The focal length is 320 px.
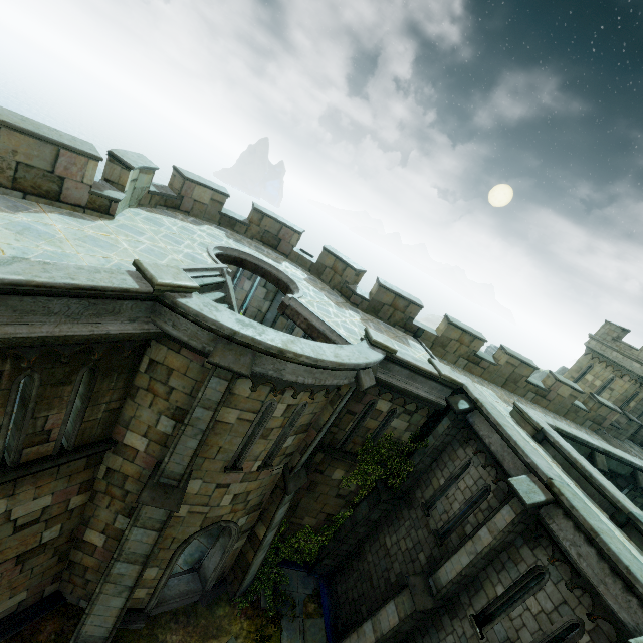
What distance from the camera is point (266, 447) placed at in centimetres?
895

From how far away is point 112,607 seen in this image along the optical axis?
874 centimetres

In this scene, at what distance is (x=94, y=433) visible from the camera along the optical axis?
7641 mm

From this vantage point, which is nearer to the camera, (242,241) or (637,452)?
(242,241)

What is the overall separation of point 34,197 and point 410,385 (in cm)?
1143

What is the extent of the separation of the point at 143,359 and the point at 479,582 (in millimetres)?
10515

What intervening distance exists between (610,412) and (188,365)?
23141 mm

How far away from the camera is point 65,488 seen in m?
7.82

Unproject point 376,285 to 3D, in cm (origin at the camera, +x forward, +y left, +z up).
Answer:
(1387, -236, 154)

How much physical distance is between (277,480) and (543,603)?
24.2 ft

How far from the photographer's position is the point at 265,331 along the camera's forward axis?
7168 millimetres

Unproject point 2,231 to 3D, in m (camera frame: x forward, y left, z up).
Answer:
(5.58, 5.54, 1.56)

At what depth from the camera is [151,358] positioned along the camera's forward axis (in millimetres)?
7254

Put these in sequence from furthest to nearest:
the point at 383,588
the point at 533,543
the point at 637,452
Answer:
the point at 637,452 > the point at 383,588 > the point at 533,543

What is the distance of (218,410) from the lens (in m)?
7.32

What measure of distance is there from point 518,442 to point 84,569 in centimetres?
1285

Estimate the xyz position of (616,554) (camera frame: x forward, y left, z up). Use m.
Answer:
(6.37, -5.84, -4.61)

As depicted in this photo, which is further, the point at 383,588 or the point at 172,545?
the point at 383,588

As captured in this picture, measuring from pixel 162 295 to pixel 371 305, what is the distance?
9.21 meters

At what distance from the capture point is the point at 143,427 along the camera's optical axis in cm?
787

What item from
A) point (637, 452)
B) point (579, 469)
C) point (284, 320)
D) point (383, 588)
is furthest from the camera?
point (637, 452)

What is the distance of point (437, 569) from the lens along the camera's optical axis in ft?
31.0
